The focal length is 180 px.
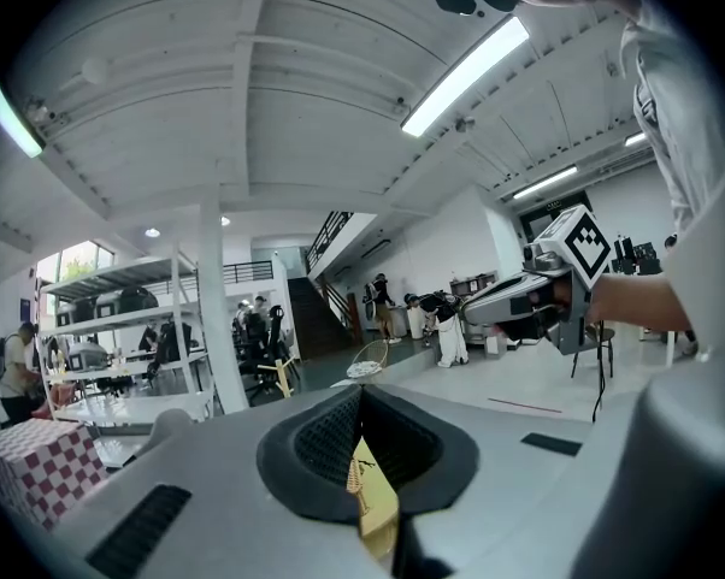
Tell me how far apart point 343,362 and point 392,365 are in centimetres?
87.0

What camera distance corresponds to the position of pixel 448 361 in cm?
247.7

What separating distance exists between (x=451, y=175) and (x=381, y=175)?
1110 millimetres

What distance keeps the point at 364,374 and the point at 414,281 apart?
265.6cm

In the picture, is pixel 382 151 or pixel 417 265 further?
pixel 417 265

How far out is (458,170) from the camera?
2267mm

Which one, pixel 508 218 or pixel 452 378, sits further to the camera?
pixel 508 218

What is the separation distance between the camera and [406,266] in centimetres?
410.8

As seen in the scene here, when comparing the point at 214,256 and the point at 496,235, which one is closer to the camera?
the point at 214,256

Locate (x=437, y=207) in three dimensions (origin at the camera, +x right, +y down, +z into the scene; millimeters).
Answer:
(1448, -1583, 3213)

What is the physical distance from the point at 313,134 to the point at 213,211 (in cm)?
133.9

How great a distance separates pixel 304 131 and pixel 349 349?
367.0cm

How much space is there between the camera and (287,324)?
3.477 meters

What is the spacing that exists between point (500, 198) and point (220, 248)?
489.6cm

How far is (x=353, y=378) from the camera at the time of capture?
1.851 m

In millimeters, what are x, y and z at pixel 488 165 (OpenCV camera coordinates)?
(1910, -1895, 2148)

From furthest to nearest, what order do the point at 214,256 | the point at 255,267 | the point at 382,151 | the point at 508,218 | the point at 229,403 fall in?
the point at 255,267, the point at 508,218, the point at 382,151, the point at 214,256, the point at 229,403

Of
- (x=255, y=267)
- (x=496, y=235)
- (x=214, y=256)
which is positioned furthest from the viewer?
(x=255, y=267)

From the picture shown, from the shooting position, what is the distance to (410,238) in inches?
154.12

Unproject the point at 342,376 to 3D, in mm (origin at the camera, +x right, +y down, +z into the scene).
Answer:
(-267, 1174, 2303)

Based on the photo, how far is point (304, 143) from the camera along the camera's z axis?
4.982 ft

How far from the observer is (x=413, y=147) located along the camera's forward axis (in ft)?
5.962

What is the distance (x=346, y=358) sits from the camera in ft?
10.316
